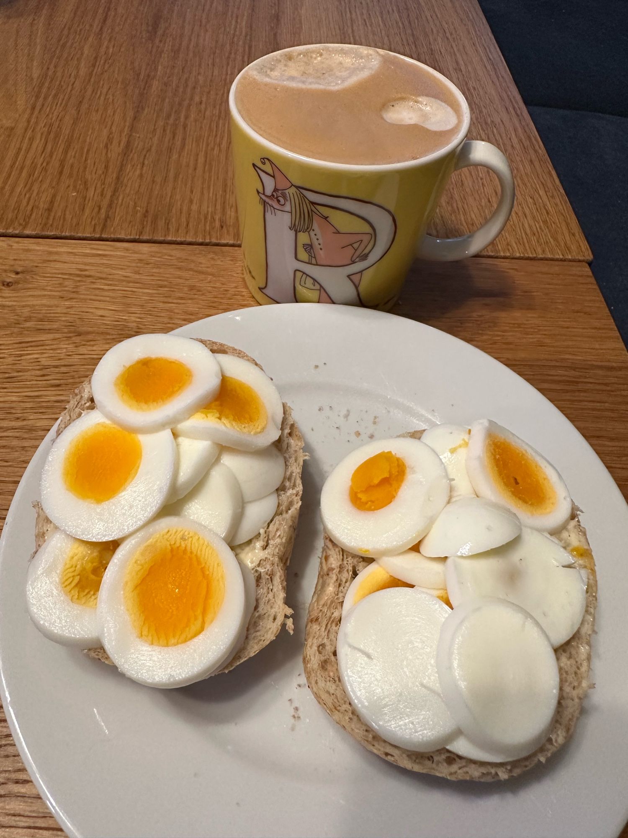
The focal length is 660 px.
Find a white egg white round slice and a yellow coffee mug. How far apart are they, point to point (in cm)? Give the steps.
White egg white round slice: at (171, 604), depth ≈ 19.0 cm
Yellow coffee mug: at (350, 211), depth ≈ 23.1 cm
Offset across the image ≈ 13.8 cm
Depth offset = 23.1 − 19.0 = 4.1 cm
Total distance = √(offset across the image² + depth offset²) = √(13.8² + 4.1²) = 14.4 cm
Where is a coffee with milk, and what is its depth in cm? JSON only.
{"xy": [349, 104], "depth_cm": 24.0}
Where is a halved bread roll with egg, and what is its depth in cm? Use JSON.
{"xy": [486, 585], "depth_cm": 19.3}
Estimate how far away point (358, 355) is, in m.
0.272
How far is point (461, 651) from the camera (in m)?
0.181
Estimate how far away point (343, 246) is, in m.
0.246
